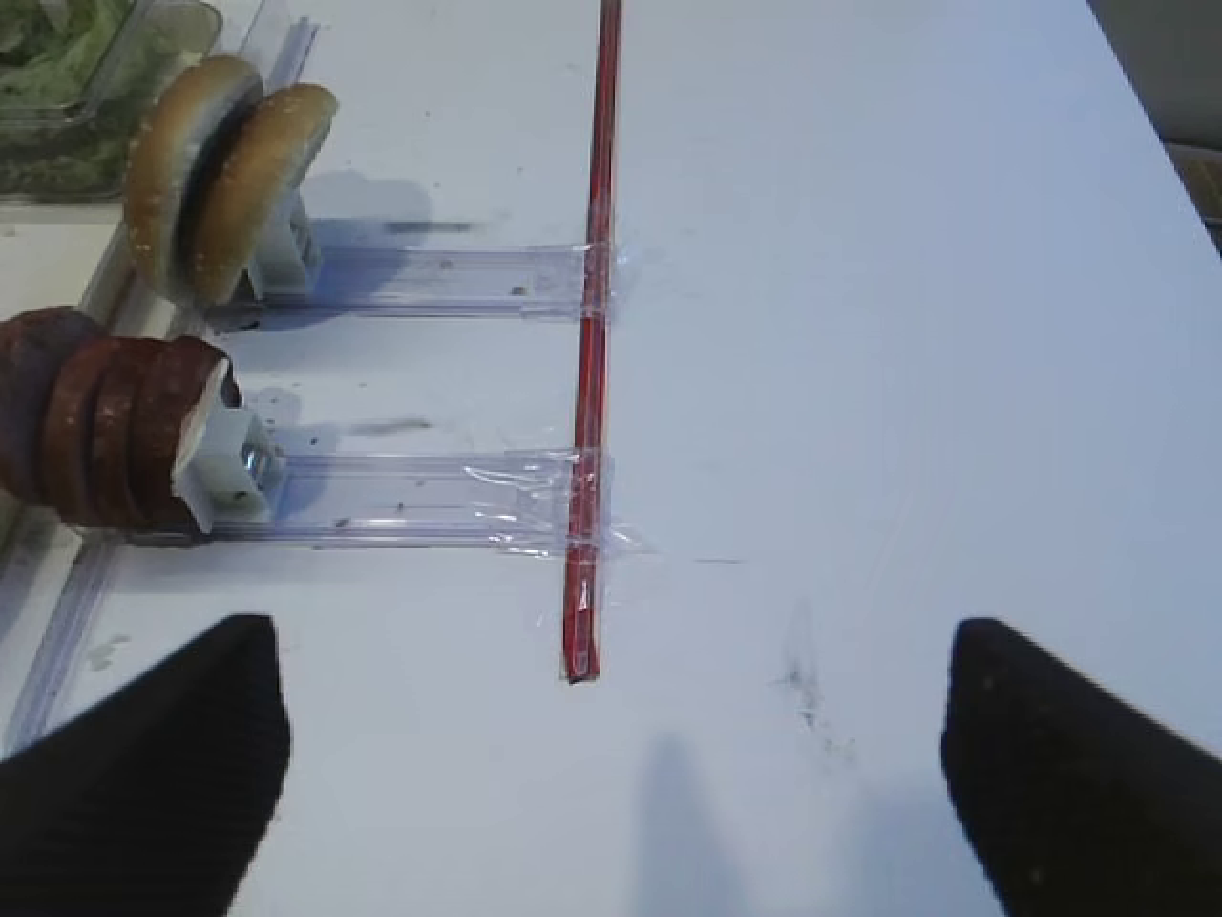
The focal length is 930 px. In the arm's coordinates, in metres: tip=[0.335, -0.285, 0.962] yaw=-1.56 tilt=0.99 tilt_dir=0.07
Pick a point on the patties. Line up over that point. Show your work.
Patties: pixel (104, 446)
Spot straight below the gripper: (663, 901)
Offset right in the picture ≈ -0.163 m
Offset up in the picture ≈ 0.117 m
Picture right, in the arm's axes = (cos(yaw), sin(yaw)) = (cos(-1.56), sin(-1.56)) = (0.011, -1.000)
Picture up, in the arm's axes = (-sin(yaw), cos(yaw)) = (1.000, 0.011)
Move = offset right × picture right + offset up × picture up = -0.163 × (0.011, -1.000) + 0.117 × (1.000, 0.011) = (0.115, 0.164) m
Goal = tip + move = (0.335, -0.285) + (0.115, 0.164) = (0.450, -0.121) m
Length of the move = √(0.115² + 0.164²) = 0.200 m
Lined up to begin with (within 0.02 m)? 0.200 ≥ 0.02, so no
